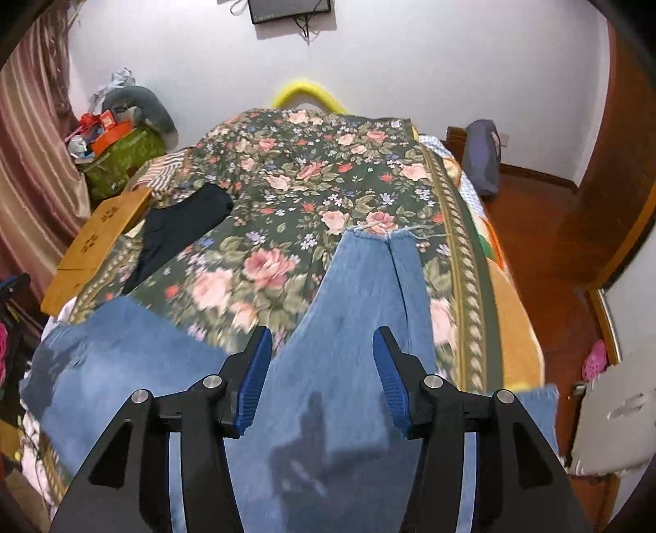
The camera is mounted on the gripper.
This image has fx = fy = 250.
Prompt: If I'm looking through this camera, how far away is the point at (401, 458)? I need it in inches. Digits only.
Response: 6.4

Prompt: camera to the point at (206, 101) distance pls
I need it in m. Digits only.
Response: 1.157

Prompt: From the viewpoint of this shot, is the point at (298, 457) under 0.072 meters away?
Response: No.

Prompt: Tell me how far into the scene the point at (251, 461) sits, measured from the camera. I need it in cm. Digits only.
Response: 15.9

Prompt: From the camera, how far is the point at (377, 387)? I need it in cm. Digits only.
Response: 19.9

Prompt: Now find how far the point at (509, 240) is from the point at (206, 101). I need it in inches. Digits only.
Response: 73.0

